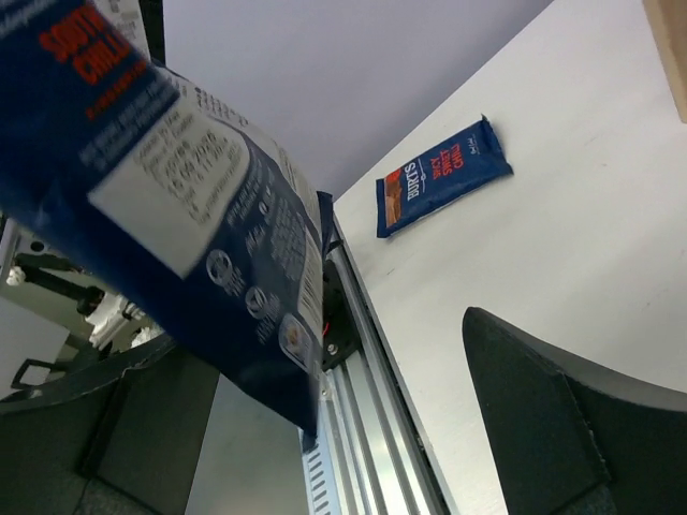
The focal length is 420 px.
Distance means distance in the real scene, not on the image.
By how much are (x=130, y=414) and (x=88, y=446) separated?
14 mm

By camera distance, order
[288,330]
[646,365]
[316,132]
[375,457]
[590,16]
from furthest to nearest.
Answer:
[316,132] > [590,16] > [375,457] > [646,365] > [288,330]

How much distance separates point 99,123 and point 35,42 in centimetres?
1.7

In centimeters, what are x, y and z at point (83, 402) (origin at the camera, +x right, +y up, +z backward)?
(-4.5, -2.4, -7.0)

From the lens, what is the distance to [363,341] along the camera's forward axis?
518 mm

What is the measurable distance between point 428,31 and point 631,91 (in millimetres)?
375

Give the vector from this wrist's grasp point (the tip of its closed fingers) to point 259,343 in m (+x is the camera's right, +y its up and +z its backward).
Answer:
(-0.023, -0.003, 0.033)

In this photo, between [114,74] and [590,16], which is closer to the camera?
[114,74]

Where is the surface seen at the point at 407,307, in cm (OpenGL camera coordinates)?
(7.1, -5.4, -50.4)

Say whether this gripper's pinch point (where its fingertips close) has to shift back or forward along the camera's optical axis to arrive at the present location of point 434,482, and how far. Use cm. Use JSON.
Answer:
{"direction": "forward", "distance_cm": 20.8}

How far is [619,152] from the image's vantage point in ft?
1.392

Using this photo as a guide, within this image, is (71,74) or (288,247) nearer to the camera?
(71,74)

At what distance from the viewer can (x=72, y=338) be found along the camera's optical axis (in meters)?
2.397

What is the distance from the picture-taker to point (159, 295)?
0.094 meters

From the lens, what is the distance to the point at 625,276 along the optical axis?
34.8cm

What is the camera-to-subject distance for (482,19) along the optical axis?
0.728 metres

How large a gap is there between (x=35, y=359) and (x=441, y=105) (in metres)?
2.351

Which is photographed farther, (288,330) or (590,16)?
(590,16)

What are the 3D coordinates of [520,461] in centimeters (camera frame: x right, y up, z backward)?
(4.2, -4.8, -10.1)

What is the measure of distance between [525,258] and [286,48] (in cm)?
51.5

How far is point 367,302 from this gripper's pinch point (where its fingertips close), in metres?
0.416

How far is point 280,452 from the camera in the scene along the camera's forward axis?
1.656ft

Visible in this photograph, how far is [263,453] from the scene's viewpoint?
1.722ft

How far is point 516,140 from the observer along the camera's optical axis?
54.6 centimetres

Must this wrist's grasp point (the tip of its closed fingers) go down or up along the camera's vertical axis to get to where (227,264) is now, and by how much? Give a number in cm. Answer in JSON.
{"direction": "up", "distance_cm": 1.9}

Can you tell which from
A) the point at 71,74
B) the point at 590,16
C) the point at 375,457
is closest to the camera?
the point at 71,74

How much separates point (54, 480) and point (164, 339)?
0.048m
